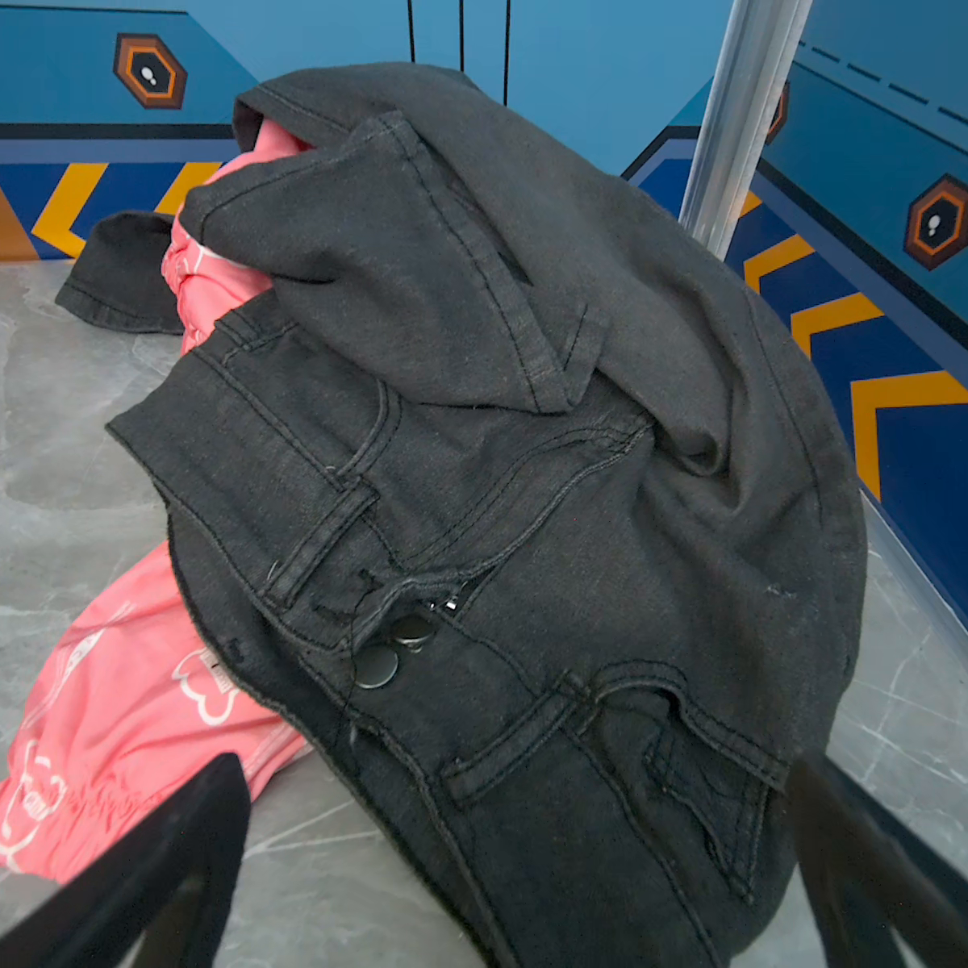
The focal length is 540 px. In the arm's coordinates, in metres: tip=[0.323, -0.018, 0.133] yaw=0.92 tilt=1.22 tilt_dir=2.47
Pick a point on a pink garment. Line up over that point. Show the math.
Pink garment: pixel (134, 711)
Spot straight below the gripper: (496, 873)
Gap right in the image ≈ -0.125 m
Gap up in the image ≈ 0.045 m
Image right, in the arm's axes = (cos(yaw), sin(yaw)) = (cos(0.92), sin(0.92)) = (0.606, 0.796)
Image up, in the arm's axes = (-sin(yaw), cos(yaw)) = (-0.796, 0.606)
Move = gap right × image right + gap up × image up = -0.125 × (0.606, 0.796) + 0.045 × (-0.796, 0.606) = (-0.112, -0.072) m
Goal = tip + move = (0.323, -0.018) + (-0.112, -0.072) = (0.211, -0.090) m
Distance to move = √((-0.112)² + (-0.072)²) = 0.133 m
Lined up already (within 0.02 m)? 0.133 ≥ 0.02, so no
